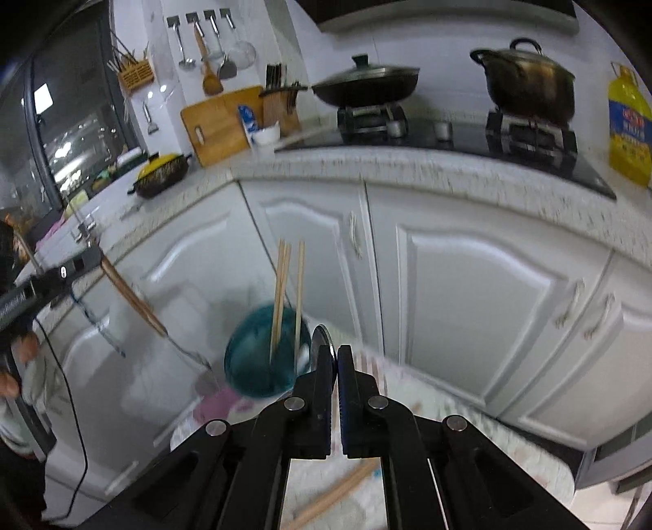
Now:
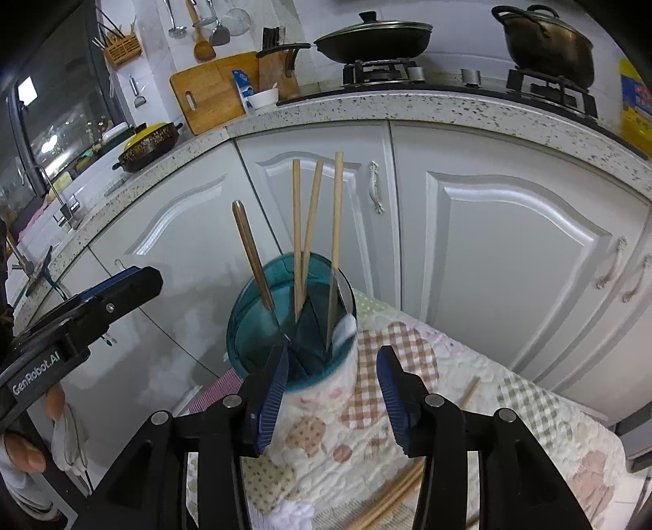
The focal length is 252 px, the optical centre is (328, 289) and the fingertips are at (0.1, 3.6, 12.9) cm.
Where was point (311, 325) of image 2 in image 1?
[287, 354]
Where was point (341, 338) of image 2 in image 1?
[301, 364]
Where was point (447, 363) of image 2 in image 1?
[396, 389]
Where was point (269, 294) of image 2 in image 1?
[260, 329]
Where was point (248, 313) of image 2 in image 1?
[242, 342]
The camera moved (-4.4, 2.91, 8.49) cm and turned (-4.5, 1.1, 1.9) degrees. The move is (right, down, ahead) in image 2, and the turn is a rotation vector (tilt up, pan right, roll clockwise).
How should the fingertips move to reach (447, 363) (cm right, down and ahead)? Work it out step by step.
Match in image 1: (396, 389)
Lens distortion: too large to triangulate
Depth by eye ≈ 26.7 cm
Right of the camera ≈ 14.1 cm
Down from the camera ≈ 8.8 cm
Offset = (right, down, depth) − fingertips = (14.1, 8.8, 26.7) − (0.1, 3.6, 12.9) = (14.0, 5.2, 13.8) cm
Between the fingers? no
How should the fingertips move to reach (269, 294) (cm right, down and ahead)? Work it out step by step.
Match in image 1: (260, 329)
Lens distortion: too large to triangulate
Depth by eye ≈ 24.6 cm
Right of the camera = (x − centre x) × depth ÷ focal length = (269 − 328) × 24.6 ÷ 252 = -5.8 cm
Down from the camera = (y − centre y) × depth ÷ focal length = (294 − 289) × 24.6 ÷ 252 = 0.5 cm
Offset = (right, down, depth) − fingertips = (-5.8, 0.5, 24.6) − (0.1, 3.6, 12.9) = (-5.9, -3.1, 11.7) cm
Between the fingers? no
